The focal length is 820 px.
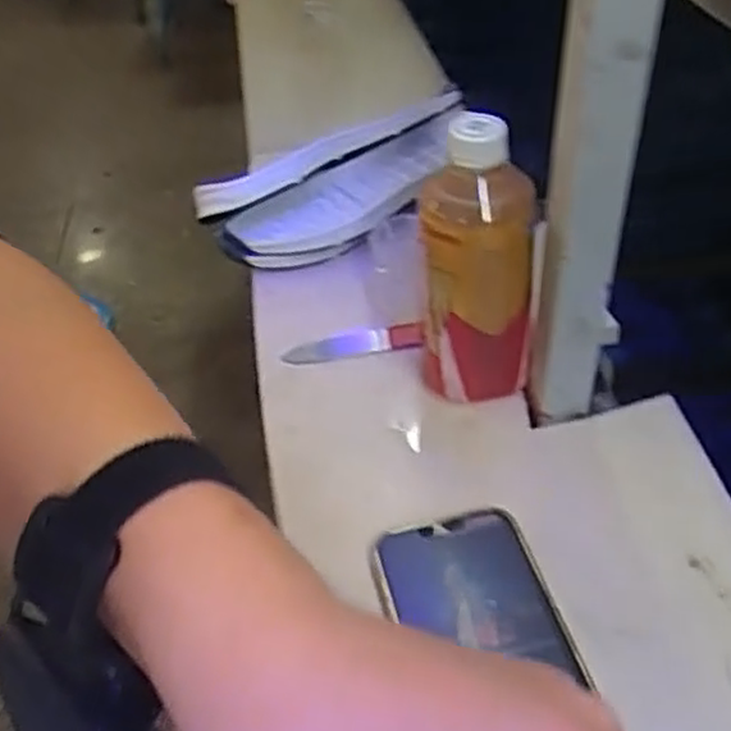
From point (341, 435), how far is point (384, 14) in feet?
2.67

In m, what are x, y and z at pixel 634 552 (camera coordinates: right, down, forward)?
(0.145, 0.100, 0.461)

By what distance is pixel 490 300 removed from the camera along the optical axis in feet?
1.56

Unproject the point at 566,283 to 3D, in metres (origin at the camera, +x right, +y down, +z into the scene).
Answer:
(0.111, -0.046, 0.457)

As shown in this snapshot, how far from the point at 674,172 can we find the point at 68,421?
673 millimetres

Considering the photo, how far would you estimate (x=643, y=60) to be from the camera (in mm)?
355

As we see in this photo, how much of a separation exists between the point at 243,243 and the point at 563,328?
271 mm

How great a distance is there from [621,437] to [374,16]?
0.85 m

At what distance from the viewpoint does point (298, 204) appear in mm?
669

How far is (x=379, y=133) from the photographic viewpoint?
0.68m

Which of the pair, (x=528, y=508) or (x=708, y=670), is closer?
(x=708, y=670)

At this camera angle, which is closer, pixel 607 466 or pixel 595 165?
pixel 595 165

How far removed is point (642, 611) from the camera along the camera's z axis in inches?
17.27

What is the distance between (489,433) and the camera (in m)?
0.53

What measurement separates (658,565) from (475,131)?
0.25m

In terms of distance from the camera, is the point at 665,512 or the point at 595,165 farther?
the point at 665,512

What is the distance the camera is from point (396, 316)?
617mm

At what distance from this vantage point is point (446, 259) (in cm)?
46.3

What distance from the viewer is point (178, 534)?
22.5 centimetres

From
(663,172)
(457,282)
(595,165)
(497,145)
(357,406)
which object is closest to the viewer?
(595,165)

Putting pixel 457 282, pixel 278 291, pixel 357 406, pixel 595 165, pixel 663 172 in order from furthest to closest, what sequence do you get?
pixel 663 172, pixel 278 291, pixel 357 406, pixel 457 282, pixel 595 165

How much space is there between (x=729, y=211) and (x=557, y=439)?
17.45 inches

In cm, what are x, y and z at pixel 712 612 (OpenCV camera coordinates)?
(17.3, 12.2, 43.1)
